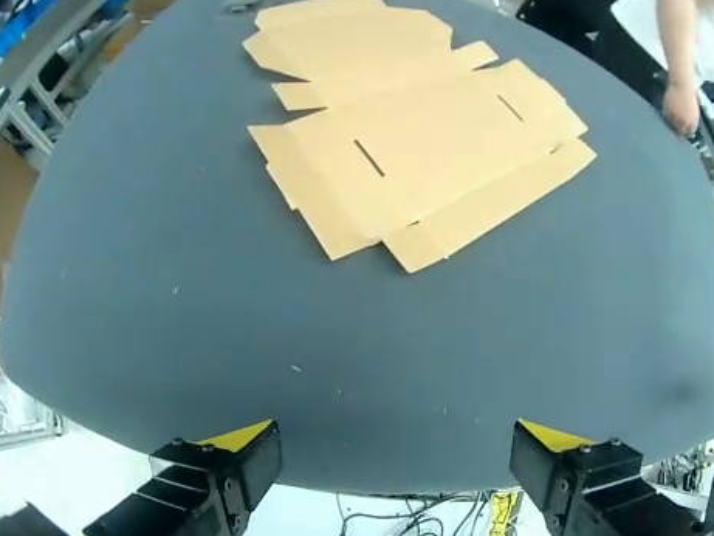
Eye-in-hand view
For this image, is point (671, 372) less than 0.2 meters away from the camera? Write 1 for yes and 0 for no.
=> 0
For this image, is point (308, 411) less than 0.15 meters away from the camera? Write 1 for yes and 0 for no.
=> 0
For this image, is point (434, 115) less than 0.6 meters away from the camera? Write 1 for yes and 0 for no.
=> 1
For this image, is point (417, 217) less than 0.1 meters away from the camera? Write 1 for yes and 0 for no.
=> 0
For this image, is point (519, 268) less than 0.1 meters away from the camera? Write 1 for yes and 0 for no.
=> 0
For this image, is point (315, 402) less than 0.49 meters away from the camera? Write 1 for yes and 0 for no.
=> 1
